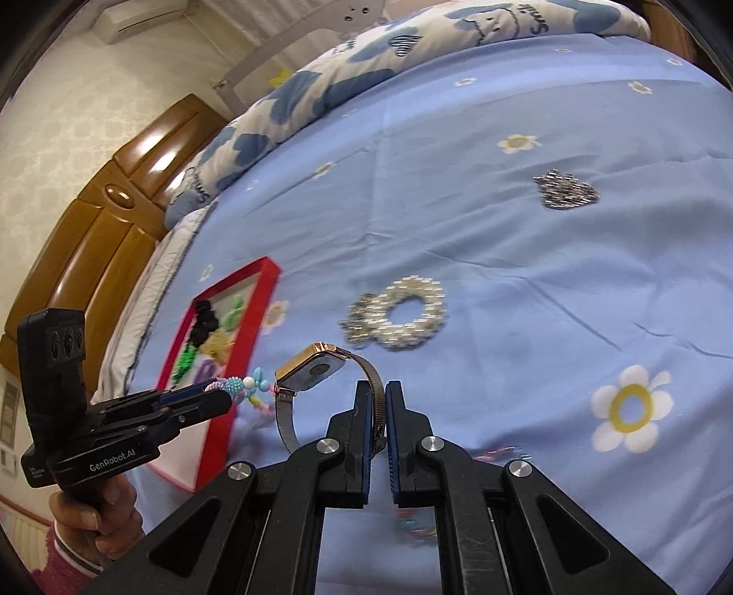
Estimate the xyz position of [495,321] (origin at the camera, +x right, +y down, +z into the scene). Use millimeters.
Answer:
(80, 15, 166)

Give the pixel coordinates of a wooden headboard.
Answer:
(104, 219)

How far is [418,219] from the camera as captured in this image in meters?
0.266

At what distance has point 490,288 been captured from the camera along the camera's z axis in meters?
0.180

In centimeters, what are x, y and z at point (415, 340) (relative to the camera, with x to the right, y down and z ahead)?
(3.3, 2.9, 18.7)

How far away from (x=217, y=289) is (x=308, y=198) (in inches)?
8.03

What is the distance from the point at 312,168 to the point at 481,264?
42.9 centimetres

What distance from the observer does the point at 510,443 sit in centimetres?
11.7

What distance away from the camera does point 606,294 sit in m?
0.130

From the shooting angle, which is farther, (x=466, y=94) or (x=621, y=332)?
(x=466, y=94)

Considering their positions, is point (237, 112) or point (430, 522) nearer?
point (430, 522)

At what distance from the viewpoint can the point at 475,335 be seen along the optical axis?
6.64 inches

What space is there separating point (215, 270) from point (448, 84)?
603mm

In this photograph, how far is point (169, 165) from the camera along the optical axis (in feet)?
3.593

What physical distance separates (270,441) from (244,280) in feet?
0.815

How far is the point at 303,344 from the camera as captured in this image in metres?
0.251

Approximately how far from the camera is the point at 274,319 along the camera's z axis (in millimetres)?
300

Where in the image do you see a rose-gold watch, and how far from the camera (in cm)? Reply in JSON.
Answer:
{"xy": [313, 368], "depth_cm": 13.1}

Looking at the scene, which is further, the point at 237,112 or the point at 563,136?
the point at 237,112
